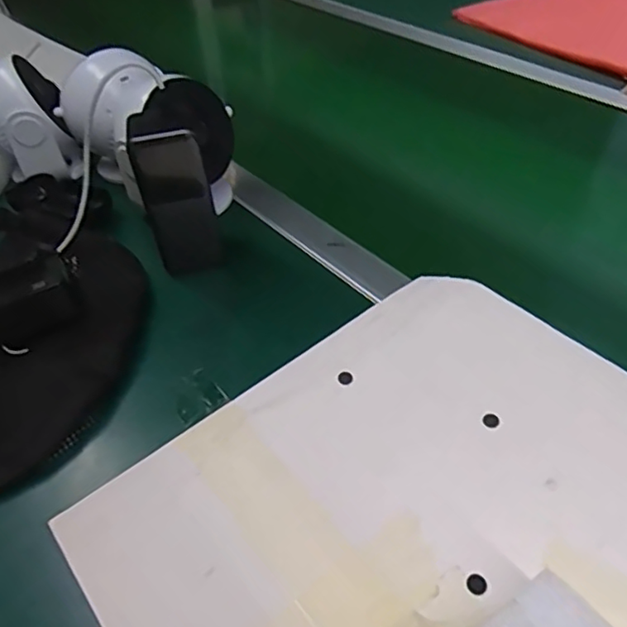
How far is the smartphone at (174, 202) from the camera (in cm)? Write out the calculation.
Edges: (155, 133), (196, 272)
Actual size parallel to the image plane: about 11.8 cm
Apparent size = sqrt((196 - 155)^2 + (272 - 133)^2) = 145 px
Focal length: about 590 px
Depth = focal length * actual size / apparent size = 590 * 11.8 / 145 = 48.0 cm
